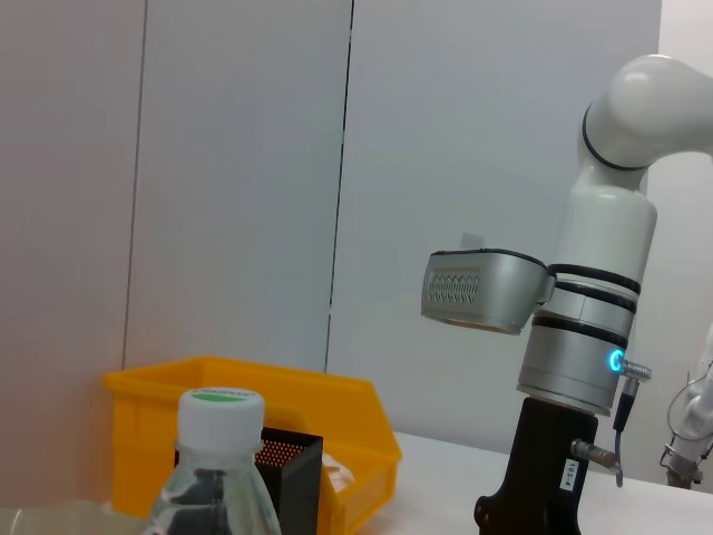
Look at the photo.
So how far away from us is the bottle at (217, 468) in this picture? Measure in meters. 0.243 m
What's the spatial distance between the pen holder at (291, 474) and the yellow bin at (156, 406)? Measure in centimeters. 17.7 cm
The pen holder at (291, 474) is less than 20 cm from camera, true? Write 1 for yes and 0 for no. 0
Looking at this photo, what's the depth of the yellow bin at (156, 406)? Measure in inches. 21.3 in
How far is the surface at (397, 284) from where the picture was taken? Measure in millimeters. 931 mm
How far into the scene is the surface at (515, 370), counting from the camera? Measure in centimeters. 87.4 cm
